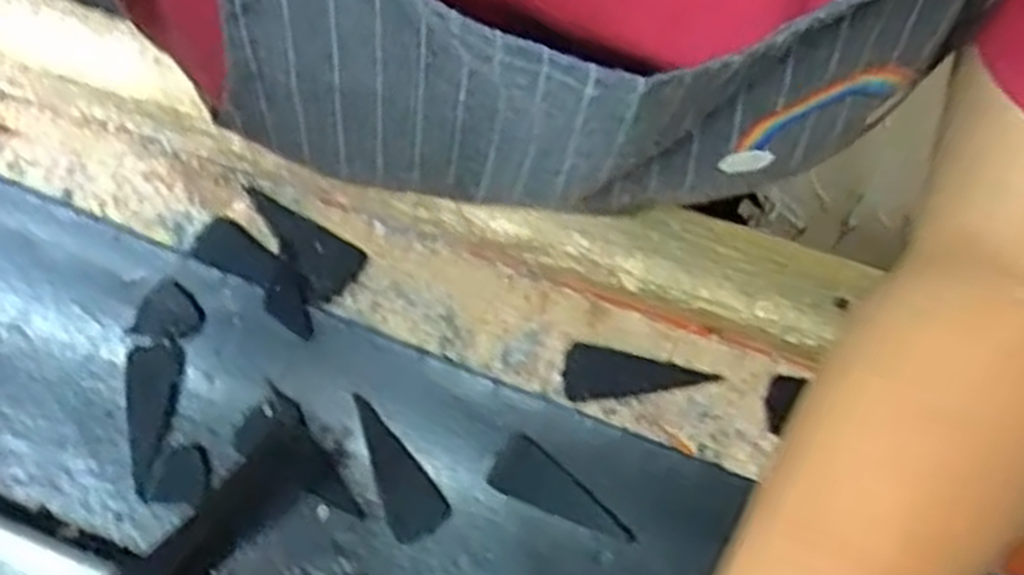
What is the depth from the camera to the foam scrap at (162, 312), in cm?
45.8
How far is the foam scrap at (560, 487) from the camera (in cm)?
44.3
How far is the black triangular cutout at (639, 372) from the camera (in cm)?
44.4
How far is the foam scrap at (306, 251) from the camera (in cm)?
46.2
